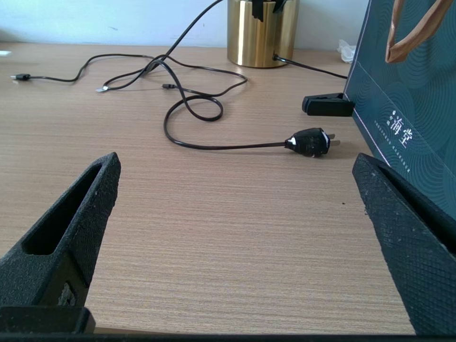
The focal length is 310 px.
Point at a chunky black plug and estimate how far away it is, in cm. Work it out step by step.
Pixel: (309, 143)
Edges: (312, 128), (312, 156)
Size in the image = 156 − 128 = 28 px
Actual size ≈ 2.8 cm
Distance = focal length × actual size ÷ size in the image = 310 × 2.8 ÷ 28 = 31.0 cm
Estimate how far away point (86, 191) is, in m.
0.10
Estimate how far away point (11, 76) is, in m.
0.49
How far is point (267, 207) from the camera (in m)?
0.26
